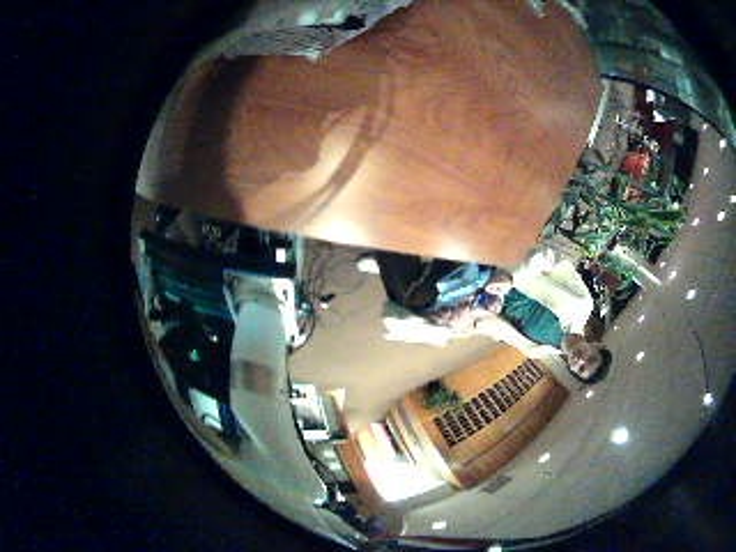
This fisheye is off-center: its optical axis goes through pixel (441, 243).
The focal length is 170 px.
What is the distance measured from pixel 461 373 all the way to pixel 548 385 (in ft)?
9.18

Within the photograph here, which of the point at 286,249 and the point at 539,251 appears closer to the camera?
the point at 286,249

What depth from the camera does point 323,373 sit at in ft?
4.78

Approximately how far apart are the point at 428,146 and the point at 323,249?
96.9 cm

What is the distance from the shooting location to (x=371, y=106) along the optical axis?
0.411ft

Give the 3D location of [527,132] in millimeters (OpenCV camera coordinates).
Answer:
(133, -171, 220)

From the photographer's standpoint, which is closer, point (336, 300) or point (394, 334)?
point (394, 334)

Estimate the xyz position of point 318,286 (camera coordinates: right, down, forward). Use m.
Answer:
(-0.784, 0.276, 0.937)

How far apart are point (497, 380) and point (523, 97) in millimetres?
5454

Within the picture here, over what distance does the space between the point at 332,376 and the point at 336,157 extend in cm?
256.9

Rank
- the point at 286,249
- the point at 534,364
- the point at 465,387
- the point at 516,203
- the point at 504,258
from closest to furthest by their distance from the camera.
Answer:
the point at 516,203, the point at 504,258, the point at 286,249, the point at 465,387, the point at 534,364

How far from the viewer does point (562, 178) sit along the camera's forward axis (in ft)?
1.08

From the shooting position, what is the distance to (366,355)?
1.62 meters

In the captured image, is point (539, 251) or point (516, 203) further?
point (539, 251)

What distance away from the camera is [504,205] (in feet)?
0.92

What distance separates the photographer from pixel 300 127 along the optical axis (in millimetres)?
104

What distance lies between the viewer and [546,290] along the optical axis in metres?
0.67

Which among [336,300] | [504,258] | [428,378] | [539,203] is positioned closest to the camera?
[539,203]

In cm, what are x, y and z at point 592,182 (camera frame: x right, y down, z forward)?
(65.1, -26.0, 56.9)

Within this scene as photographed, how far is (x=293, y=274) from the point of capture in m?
0.22

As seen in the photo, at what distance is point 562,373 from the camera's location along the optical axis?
3673mm

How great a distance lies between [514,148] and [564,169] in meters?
0.19

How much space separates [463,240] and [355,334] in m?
1.61
